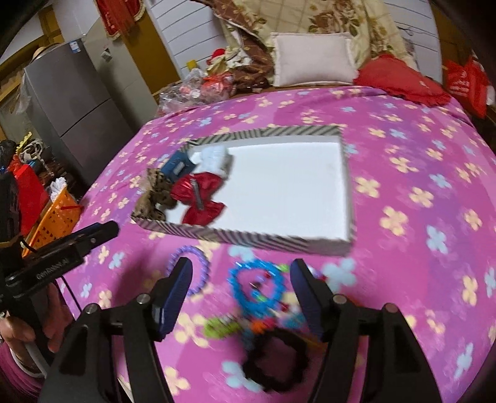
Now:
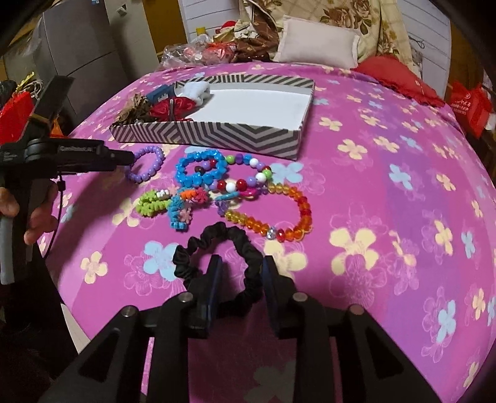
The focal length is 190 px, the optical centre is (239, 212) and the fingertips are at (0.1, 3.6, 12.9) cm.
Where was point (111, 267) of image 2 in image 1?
[192, 382]
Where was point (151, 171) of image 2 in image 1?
[200, 283]
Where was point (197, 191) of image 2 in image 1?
[265, 321]
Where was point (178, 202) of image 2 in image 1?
[250, 336]
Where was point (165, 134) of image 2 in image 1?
[201, 235]
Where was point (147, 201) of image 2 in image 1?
[213, 328]
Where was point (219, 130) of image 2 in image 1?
[266, 239]
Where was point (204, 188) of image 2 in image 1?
[269, 313]
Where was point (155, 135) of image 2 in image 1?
[189, 233]
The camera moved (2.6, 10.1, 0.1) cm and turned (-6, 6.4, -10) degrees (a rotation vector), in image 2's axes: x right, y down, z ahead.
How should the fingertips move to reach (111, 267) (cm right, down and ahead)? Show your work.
In image 1: (192, 382)
Lens distortion: too large to triangulate
Depth ≈ 14.3 cm
Right of the camera ≈ -11.9 cm
Down from the camera ≈ 5.2 cm
Offset = (right, down, depth) - fingertips = (-11.9, 5.2, 14.3) - (0.1, 3.6, 12.9) = (-12.0, 1.6, 1.4) cm
Between the fingers? no
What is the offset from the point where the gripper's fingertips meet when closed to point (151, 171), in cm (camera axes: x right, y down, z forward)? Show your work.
In image 1: (200, 283)
Lens distortion: too large to triangulate
Depth ≈ 20.7 cm
Right of the camera ≈ -10.5 cm
Down from the camera ≈ -4.9 cm
Offset = (right, down, depth) - fingertips = (-10.5, -4.9, 20.7) - (0.1, 3.6, 12.9) = (-10.6, -8.5, 7.8) cm
Between the fingers? no
